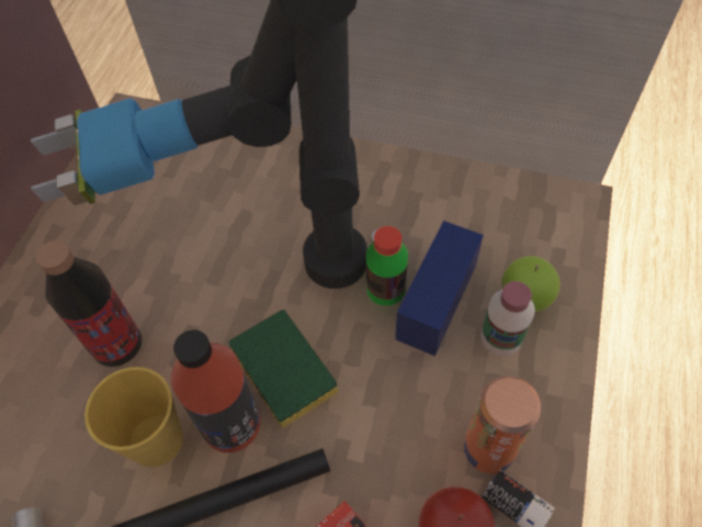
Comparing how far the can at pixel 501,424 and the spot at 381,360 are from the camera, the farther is the spot at 381,360.
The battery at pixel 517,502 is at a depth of 65 centimetres.
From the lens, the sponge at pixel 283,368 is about 74 centimetres away.
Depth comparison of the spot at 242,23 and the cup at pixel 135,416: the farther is the spot at 242,23.
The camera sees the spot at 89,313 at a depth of 67 centimetres.
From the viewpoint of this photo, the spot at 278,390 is 72 centimetres away.
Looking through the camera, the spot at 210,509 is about 66 centimetres away.
